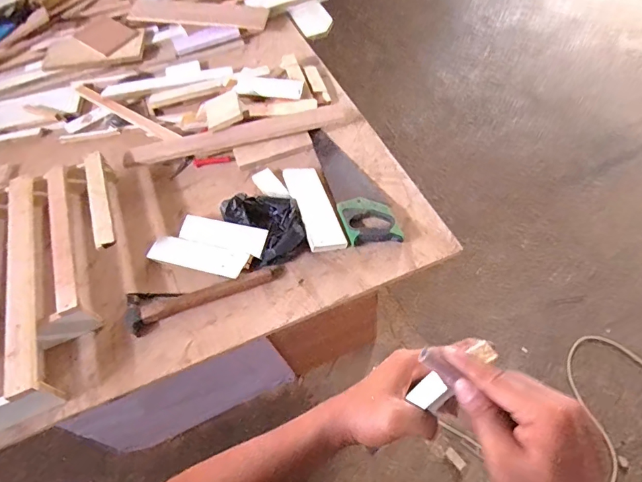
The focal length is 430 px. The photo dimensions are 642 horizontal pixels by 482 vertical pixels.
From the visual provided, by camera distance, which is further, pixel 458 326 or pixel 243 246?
pixel 458 326

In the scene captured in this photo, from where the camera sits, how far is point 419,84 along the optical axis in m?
2.18

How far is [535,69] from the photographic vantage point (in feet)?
6.91

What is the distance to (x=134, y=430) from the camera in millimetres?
1249

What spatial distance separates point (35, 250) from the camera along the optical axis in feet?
3.14

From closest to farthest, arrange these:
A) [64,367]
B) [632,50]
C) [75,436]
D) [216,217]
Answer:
[64,367], [216,217], [75,436], [632,50]

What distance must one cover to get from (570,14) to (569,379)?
192.5 cm

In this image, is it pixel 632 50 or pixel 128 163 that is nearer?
pixel 128 163

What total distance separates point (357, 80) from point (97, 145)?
1388mm

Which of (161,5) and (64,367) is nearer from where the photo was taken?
(64,367)

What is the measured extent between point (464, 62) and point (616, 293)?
1338 millimetres

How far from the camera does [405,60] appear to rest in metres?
2.27

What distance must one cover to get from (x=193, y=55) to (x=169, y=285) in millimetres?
797

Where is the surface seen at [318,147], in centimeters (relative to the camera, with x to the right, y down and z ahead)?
(-0.5, -24.0, 110.9)

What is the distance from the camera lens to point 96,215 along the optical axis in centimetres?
93.1

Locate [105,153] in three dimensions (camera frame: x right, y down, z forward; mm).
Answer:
(-574, -234, 1159)

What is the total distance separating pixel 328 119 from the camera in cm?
113.2

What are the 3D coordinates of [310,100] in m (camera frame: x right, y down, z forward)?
(-0.029, -0.375, 1.163)

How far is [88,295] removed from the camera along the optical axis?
0.92m

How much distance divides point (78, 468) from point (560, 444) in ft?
4.30

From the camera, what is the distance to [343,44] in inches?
90.20

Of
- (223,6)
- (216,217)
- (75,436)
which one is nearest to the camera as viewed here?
(216,217)

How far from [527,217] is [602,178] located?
0.36 meters
